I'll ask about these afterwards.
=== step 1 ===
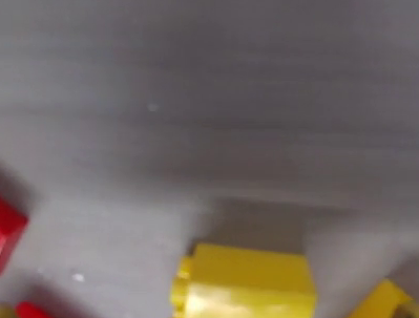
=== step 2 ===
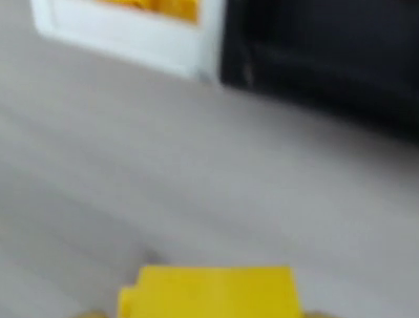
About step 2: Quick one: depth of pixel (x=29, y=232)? 26.2 cm
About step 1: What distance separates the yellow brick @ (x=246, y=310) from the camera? 12.3 cm
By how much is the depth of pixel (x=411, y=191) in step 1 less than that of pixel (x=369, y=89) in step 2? 4.3 cm
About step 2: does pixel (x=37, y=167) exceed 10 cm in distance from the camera yes
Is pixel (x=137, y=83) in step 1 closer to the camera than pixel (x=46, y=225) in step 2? yes
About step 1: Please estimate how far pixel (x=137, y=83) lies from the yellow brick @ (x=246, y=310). 8.1 cm
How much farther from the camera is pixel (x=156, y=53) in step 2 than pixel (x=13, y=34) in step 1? 7.6 cm
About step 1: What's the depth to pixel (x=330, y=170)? 14.4 cm
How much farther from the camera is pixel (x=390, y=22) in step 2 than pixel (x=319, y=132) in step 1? 8.5 cm
